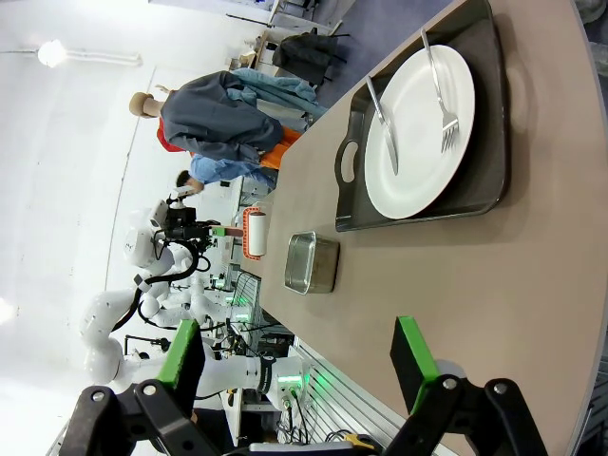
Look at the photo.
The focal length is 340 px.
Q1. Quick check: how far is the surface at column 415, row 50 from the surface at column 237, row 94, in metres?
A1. 1.656

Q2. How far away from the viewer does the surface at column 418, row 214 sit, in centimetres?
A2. 44.4

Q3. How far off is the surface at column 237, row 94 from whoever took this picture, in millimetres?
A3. 1947

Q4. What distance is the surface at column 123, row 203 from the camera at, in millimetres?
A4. 4181

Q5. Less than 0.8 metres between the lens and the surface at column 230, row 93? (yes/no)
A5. no

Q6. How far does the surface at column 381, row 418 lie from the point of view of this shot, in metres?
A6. 0.656

